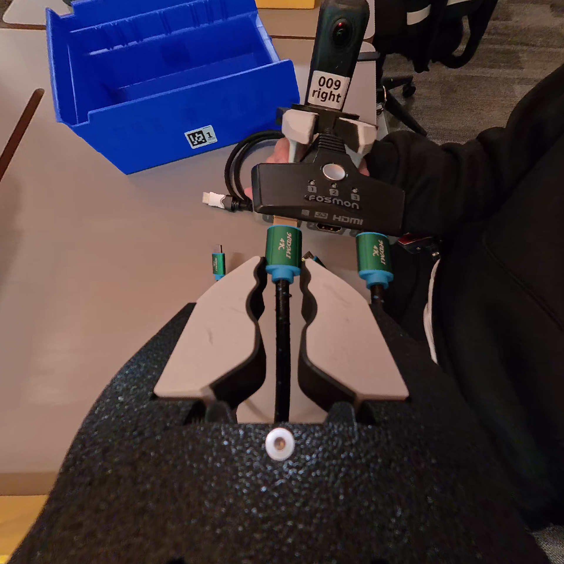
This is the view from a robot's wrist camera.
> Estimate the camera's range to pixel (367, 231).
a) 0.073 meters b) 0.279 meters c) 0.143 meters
c)
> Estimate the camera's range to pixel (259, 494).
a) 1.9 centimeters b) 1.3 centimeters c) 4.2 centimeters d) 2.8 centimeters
c)
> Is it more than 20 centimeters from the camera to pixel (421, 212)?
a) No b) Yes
b)
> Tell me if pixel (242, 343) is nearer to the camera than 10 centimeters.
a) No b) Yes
b)
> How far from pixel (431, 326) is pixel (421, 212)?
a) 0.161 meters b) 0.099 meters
a)
